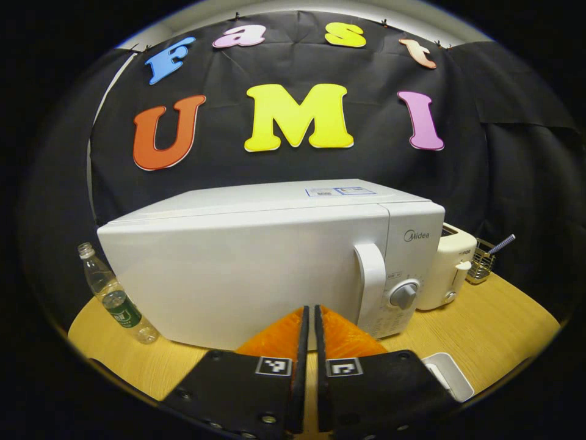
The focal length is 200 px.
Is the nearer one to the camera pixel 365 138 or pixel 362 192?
pixel 362 192

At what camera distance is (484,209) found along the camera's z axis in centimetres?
50.7

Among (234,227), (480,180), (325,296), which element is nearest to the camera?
(234,227)

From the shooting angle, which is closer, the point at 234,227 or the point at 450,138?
the point at 234,227

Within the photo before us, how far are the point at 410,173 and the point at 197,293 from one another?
698mm

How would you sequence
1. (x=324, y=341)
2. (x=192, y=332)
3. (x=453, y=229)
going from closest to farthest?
(x=324, y=341), (x=192, y=332), (x=453, y=229)

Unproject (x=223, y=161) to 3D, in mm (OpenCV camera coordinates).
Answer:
(-221, -206, 556)

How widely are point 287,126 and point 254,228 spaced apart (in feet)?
1.725

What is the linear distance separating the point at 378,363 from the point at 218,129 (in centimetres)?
67.6

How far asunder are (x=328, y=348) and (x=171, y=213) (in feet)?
0.635

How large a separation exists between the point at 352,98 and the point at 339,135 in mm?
183

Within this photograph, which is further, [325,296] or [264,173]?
[264,173]

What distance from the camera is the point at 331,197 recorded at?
0.195 m

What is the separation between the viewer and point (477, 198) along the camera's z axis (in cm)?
51.9

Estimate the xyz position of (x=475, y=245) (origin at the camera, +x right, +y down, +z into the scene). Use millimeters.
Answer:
(302, 49, 216)

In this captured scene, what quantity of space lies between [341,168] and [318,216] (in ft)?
1.580

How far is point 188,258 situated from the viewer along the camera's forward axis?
0.513 ft

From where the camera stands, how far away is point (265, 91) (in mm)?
513

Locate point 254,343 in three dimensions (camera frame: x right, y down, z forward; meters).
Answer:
(-0.025, 0.080, 0.089)

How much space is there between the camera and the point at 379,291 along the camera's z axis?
143 mm

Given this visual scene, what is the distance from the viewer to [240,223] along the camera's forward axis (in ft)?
0.489

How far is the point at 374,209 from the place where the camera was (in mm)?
153

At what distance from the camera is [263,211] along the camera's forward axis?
0.530ft
